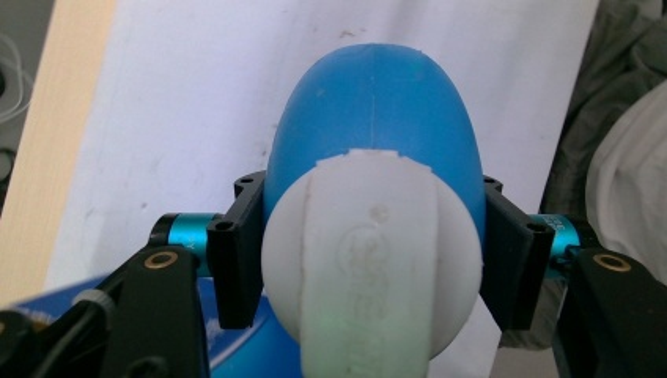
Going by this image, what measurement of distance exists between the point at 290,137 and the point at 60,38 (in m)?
0.49

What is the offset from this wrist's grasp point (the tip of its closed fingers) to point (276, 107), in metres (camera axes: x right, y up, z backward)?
(-0.071, 0.094, -0.258)

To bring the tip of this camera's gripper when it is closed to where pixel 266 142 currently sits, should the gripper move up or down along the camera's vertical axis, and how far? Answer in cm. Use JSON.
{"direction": "up", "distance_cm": 5.6}

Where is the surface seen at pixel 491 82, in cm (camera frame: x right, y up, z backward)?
(16.8, 11.1, -35.7)

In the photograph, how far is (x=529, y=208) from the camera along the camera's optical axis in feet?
1.15

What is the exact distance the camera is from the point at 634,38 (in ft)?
1.21

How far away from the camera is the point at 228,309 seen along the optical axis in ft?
0.27

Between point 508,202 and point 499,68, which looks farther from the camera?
point 499,68

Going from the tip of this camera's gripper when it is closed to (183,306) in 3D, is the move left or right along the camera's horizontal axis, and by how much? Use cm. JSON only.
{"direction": "left", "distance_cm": 3.6}

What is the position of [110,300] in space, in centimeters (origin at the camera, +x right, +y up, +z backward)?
(-4.4, -2.2, -6.7)

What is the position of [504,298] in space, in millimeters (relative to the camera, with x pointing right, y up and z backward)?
(42, -27, -83)

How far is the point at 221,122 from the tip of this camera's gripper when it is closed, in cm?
30.4

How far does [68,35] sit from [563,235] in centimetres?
53.7

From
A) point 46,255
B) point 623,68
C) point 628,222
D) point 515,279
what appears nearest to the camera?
point 515,279

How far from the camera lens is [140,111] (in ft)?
1.25

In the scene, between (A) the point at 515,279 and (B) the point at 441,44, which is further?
(B) the point at 441,44

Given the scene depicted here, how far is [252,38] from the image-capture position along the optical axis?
37.4 centimetres

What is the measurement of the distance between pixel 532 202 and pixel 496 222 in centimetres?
31.4

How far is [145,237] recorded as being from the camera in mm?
378

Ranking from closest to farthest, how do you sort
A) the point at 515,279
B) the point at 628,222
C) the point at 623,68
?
the point at 515,279 < the point at 628,222 < the point at 623,68

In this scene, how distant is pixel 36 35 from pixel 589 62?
60.22 inches

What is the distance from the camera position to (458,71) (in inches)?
14.15

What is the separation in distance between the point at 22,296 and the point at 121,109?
25.6 centimetres

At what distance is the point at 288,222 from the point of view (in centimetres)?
7.2

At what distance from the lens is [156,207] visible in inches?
14.87

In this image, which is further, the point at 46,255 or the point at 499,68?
the point at 46,255

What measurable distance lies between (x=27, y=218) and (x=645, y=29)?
74.0 centimetres
